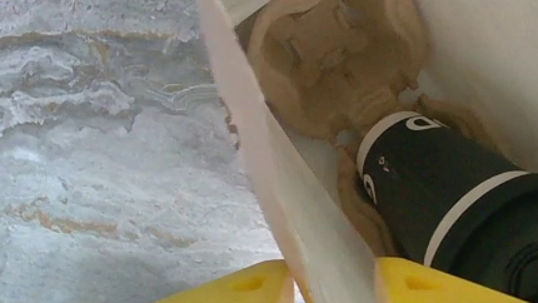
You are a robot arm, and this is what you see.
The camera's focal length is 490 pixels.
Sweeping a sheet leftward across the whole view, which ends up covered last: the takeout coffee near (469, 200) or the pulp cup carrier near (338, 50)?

The pulp cup carrier

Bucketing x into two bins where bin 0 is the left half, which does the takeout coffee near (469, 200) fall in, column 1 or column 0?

Column 1

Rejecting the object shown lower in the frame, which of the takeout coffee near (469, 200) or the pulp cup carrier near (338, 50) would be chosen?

The pulp cup carrier

